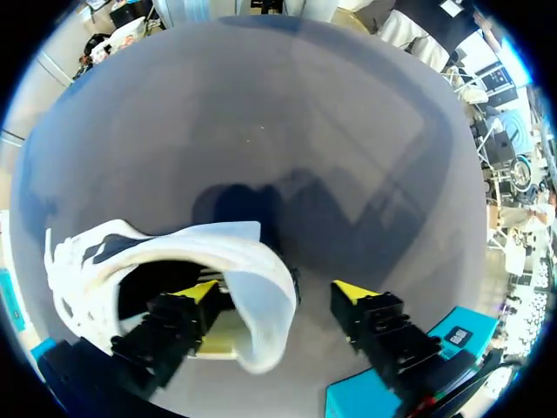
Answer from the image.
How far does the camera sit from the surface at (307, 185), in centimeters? The camera is 18.2 centimeters from the surface at (307, 185).
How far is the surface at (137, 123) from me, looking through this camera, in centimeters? Approximately 15.6 centimeters.
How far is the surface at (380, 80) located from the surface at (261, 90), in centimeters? That's roughly 20.8 centimeters.
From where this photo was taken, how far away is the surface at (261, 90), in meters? Estimated at 0.179 meters.
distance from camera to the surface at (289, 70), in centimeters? Close to 18.5 centimeters.
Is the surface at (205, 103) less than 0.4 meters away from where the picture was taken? yep
